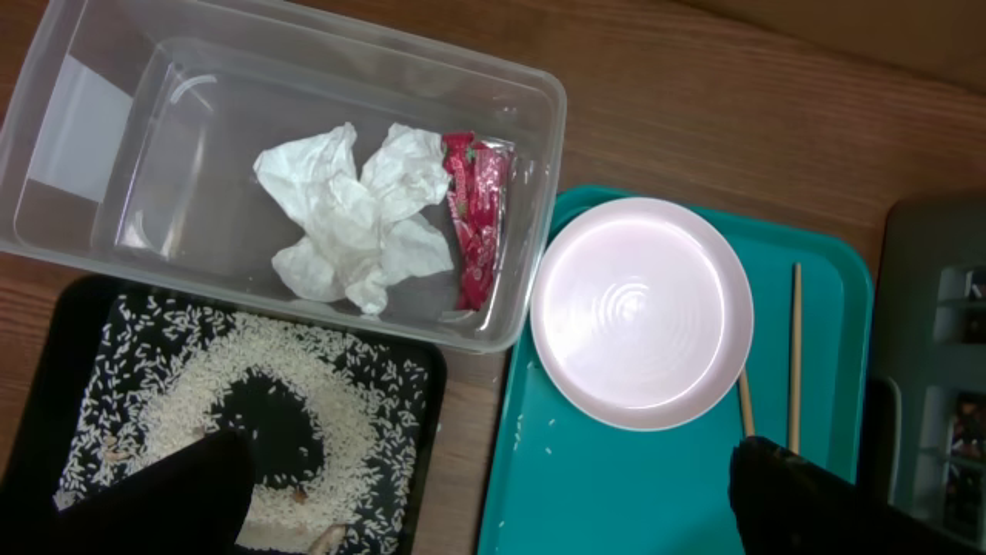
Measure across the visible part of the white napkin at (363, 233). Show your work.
True span ~ 14.6 cm
Edge pixels: (343, 127), (378, 312)
Apparent span = sqrt((378 - 343)**2 + (312 - 127)**2) = 188 px
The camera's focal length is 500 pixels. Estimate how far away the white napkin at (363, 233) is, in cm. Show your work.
Distance from the camera = focal length * true span / apparent span = 500 * 14.6 / 188 = 38.8 cm
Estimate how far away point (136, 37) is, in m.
0.352
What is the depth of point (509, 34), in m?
0.435
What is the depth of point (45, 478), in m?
0.353
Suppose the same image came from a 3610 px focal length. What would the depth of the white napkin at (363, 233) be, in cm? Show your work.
Distance from the camera = focal length * true span / apparent span = 3610 * 14.6 / 188 = 280.4 cm
